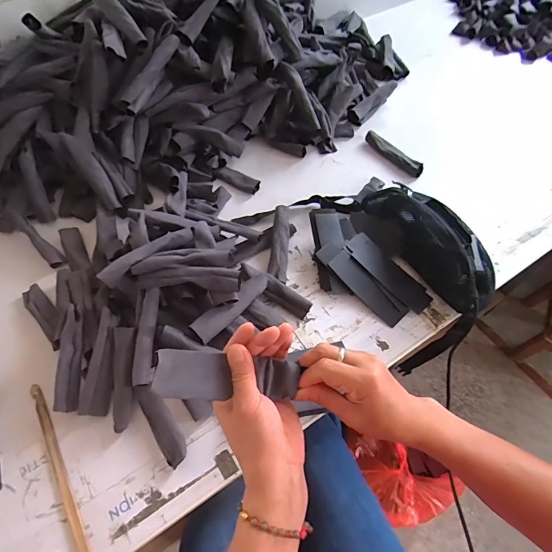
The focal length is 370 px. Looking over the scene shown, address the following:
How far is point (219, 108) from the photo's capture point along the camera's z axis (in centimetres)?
76.7

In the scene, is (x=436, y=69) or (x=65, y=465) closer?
(x=65, y=465)

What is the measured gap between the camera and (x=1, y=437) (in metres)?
0.512

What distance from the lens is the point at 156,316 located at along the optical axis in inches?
21.59

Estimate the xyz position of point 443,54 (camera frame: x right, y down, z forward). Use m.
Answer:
(0.518, -0.683, 1.142)

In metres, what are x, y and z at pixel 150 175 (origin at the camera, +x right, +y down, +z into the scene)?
(-0.258, -0.207, 0.763)

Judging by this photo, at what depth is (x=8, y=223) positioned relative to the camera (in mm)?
688

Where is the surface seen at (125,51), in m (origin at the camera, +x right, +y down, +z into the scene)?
(-0.260, -0.386, 0.638)

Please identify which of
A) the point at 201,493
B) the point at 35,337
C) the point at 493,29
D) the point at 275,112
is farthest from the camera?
the point at 493,29

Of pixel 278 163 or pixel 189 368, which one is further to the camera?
pixel 278 163

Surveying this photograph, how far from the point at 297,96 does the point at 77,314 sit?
0.591 metres

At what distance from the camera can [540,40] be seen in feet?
3.300

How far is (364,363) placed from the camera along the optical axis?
13.27 inches

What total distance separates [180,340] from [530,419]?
1.325m

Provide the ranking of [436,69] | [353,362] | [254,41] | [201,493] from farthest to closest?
[436,69], [254,41], [201,493], [353,362]

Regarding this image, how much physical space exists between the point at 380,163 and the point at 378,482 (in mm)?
811

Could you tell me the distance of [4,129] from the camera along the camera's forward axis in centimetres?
68.6

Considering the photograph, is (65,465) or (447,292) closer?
(65,465)

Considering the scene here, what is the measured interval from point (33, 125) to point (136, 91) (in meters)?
0.202

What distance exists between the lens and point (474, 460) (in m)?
0.347

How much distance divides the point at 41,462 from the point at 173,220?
0.389 meters

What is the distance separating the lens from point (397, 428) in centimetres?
33.6

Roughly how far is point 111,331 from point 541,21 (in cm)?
132.5
